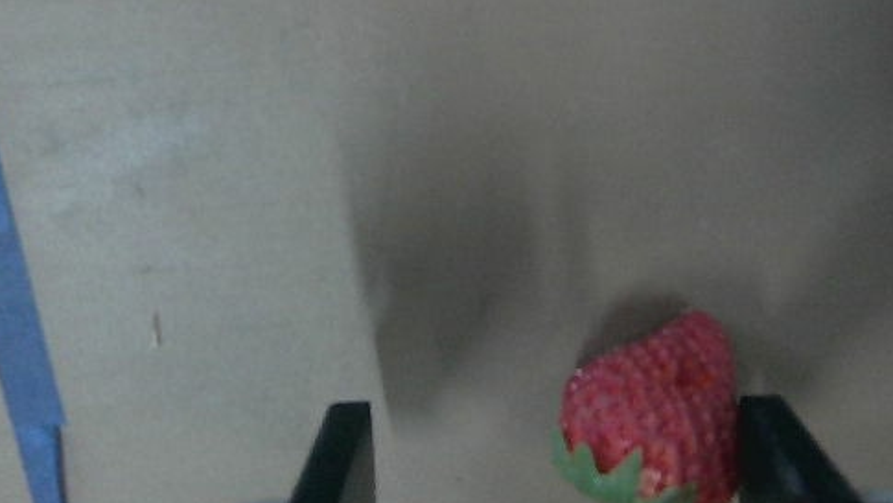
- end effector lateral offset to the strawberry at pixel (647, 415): 0.5 inches right
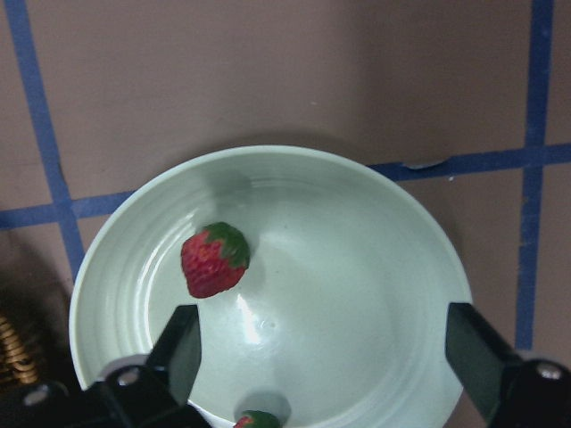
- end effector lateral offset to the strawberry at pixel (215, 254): 1.9 inches left
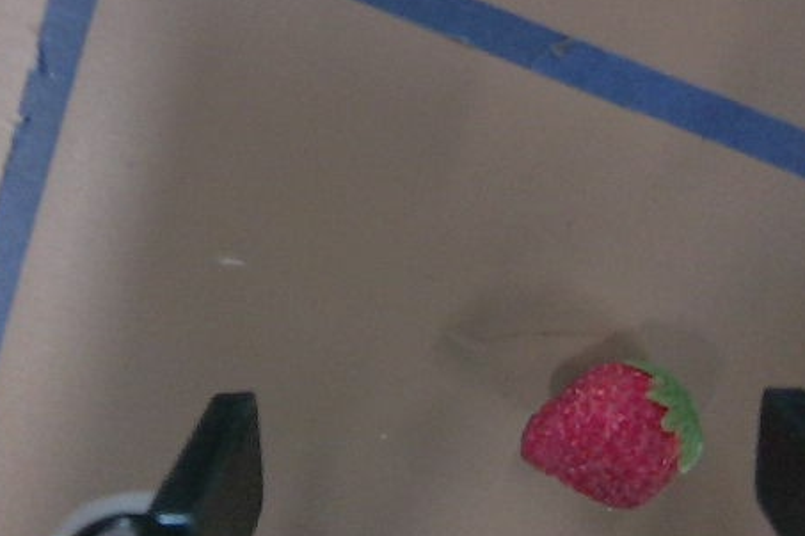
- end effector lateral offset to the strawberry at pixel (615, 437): 1.0 inches right
